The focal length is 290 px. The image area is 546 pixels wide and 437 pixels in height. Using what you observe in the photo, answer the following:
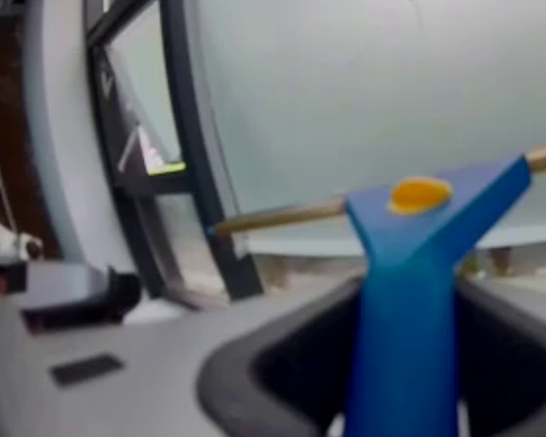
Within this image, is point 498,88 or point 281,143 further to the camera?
point 281,143

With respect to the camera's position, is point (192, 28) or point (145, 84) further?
point (145, 84)

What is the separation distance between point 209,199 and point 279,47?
575 mm

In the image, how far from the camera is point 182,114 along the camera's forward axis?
1.023 metres

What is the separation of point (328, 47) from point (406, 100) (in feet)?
0.861

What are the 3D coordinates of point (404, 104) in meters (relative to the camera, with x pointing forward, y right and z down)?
(0.605, 0.296, -0.264)

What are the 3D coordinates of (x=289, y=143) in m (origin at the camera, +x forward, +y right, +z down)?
(0.889, 0.042, -0.222)

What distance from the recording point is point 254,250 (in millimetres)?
1211

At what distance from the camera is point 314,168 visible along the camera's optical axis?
33.86 inches

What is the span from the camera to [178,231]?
73.33 inches

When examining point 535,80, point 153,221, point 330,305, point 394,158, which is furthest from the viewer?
point 153,221

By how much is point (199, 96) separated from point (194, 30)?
0.247 meters

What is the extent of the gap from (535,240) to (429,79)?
47.8 cm

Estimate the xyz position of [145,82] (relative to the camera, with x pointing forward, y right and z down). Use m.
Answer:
(1.545, -0.721, -0.661)

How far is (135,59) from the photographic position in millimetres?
1521

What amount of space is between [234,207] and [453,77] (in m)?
0.893

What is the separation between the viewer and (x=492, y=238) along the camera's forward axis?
59.0 centimetres

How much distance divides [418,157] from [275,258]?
78.8 centimetres

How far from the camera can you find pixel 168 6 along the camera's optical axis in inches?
36.36

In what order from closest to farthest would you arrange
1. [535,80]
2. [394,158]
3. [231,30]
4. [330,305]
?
[330,305] → [535,80] → [394,158] → [231,30]

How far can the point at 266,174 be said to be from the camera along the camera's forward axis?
1.005 metres

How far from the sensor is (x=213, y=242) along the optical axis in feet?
3.818
